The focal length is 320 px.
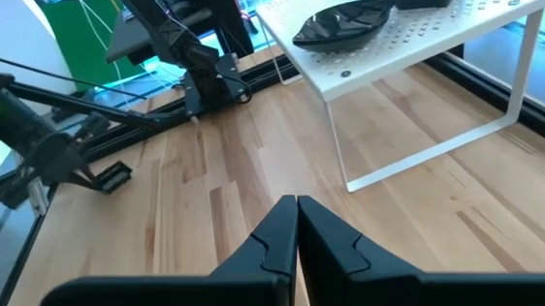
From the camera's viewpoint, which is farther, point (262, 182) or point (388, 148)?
point (262, 182)

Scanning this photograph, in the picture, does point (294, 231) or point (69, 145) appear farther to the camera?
point (69, 145)

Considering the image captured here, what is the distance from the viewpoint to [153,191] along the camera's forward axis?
51.4cm

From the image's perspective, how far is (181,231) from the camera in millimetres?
432

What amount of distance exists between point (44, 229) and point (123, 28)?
82.3 centimetres

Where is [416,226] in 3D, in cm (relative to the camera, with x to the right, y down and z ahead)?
(15.3, 7.8, 33.4)

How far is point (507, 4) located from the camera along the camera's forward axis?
29.8 cm

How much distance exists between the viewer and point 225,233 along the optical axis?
40.6cm

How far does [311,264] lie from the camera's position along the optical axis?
8.1cm

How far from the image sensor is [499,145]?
371 mm

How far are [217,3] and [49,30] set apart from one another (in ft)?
9.062

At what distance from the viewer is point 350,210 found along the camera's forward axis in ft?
1.224

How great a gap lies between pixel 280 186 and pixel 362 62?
0.202 m

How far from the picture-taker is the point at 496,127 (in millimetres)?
390

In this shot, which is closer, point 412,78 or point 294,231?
point 294,231

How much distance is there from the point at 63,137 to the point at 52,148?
20 mm

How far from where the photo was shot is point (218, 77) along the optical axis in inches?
24.57

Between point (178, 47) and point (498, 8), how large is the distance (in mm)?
453

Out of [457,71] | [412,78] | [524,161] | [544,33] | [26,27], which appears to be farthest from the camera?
[26,27]

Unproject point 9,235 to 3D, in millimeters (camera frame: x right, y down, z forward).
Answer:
(-471, 148, 550)

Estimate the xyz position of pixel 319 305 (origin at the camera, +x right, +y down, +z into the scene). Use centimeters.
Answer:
(1.1, 3.7, 7.6)

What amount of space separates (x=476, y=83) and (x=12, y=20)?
3518mm

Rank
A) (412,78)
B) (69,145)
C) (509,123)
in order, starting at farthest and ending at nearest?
1. (412,78)
2. (69,145)
3. (509,123)
